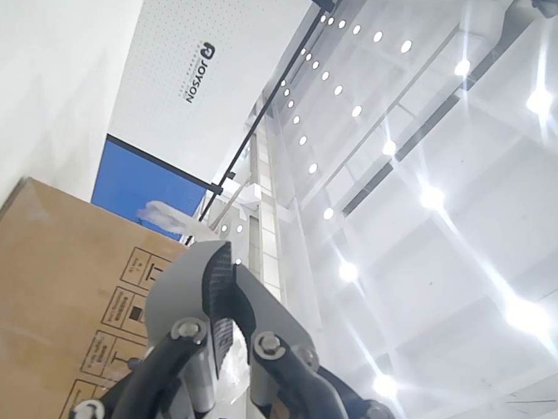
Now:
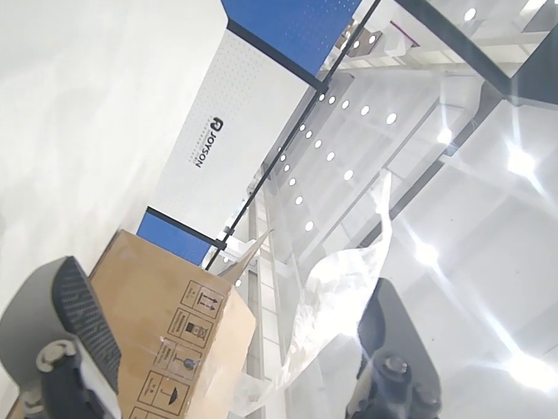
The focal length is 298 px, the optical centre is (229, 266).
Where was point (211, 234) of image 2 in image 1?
[205, 177]
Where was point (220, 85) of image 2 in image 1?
[210, 3]
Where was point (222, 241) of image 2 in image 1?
[218, 185]
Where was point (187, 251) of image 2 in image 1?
[182, 196]
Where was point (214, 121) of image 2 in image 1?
[205, 47]
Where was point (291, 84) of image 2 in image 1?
[291, 0]
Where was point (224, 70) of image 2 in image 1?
out of view
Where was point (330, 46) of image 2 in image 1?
out of view
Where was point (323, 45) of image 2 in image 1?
out of view
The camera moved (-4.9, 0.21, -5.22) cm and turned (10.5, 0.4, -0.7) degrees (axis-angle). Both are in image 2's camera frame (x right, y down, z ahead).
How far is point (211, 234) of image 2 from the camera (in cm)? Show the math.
Match in image 1: (205, 177)
Lens distortion: small
Without the rotation = (205, 177) rotated by (-10.5, -0.4, 0.7) degrees = (205, 234)
Shift in x = 205 - 211 = -6 px, too small to triangulate
Depth by eye ≈ 269.0 cm
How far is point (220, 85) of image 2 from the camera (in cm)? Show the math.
Match in image 1: (210, 3)
Lens distortion: too large to triangulate
Depth by eye ≈ 205.7 cm
